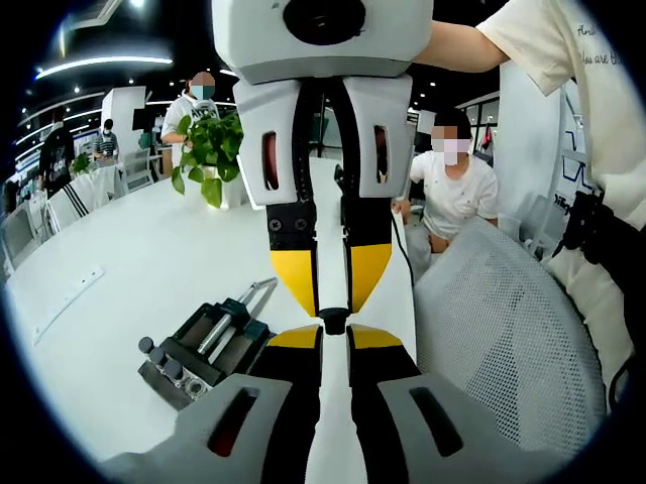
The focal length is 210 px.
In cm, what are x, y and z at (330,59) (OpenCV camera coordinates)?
(0.0, -6.6, 6.1)

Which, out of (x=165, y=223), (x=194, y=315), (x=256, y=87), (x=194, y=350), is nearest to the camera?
(x=256, y=87)

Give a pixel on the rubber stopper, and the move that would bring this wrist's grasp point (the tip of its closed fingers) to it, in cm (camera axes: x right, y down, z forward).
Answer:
(333, 324), offset (-0.2, -0.6, 0.1)

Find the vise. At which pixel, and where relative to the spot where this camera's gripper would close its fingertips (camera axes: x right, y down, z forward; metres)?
(229, 324), offset (-0.120, 0.046, 0.096)

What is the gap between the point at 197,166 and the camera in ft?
1.62

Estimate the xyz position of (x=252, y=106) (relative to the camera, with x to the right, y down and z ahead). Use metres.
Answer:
(-0.036, -0.060, 0.083)

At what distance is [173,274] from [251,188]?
13.35 inches

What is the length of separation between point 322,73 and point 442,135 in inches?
34.42

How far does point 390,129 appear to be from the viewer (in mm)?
86

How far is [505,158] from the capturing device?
5.188 feet

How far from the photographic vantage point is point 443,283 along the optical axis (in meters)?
0.29

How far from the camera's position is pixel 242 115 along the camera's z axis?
8.4 cm

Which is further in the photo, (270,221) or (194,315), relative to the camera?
(194,315)

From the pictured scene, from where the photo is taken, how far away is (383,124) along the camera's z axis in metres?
0.09

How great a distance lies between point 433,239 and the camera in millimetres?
977

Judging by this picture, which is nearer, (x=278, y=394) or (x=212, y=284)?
(x=278, y=394)

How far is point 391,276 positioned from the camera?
1.235ft

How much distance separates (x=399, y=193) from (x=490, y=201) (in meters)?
0.96

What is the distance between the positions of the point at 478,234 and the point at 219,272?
16.69 inches
